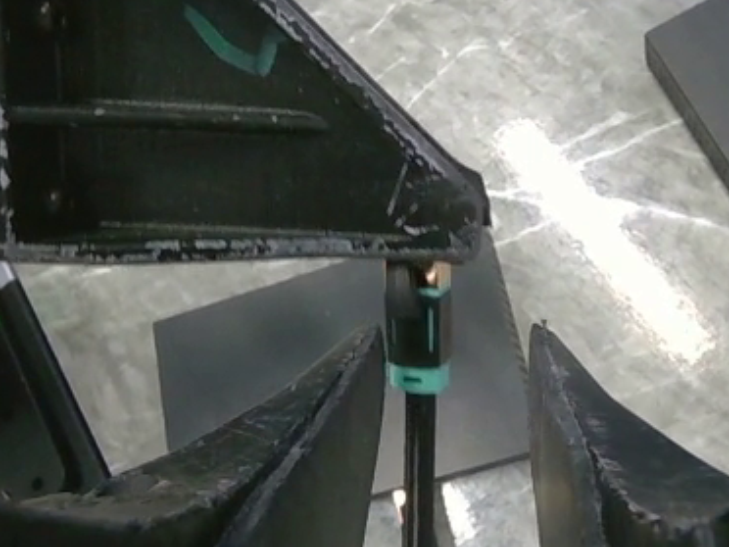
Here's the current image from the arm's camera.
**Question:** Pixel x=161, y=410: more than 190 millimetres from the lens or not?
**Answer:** yes

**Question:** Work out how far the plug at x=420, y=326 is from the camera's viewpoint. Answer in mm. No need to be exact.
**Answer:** about 156 millimetres

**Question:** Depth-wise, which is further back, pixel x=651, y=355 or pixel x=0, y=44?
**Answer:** pixel x=651, y=355

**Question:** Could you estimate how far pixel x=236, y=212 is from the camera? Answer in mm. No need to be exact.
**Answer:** about 144 millimetres

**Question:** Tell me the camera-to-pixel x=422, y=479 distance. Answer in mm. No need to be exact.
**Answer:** about 164 millimetres

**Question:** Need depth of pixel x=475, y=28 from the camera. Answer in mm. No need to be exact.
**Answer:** about 374 millimetres

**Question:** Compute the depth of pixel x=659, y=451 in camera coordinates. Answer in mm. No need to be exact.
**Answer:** about 84 millimetres

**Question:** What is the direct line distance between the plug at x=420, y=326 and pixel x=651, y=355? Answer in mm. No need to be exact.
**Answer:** about 188 millimetres

